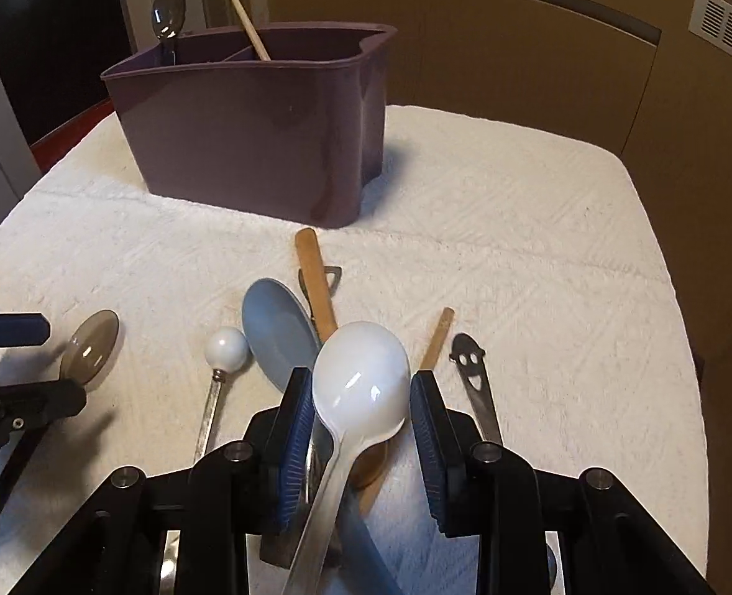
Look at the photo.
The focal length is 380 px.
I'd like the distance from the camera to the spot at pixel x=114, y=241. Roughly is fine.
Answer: 23 cm.
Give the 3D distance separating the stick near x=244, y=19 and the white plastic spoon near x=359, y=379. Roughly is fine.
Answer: 24 cm.
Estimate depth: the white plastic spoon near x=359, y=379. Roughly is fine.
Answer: 11 cm.
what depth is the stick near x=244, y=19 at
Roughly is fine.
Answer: 20 cm.
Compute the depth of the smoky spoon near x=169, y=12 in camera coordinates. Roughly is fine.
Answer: 20 cm.
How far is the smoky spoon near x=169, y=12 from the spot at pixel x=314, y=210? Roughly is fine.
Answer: 21 cm.
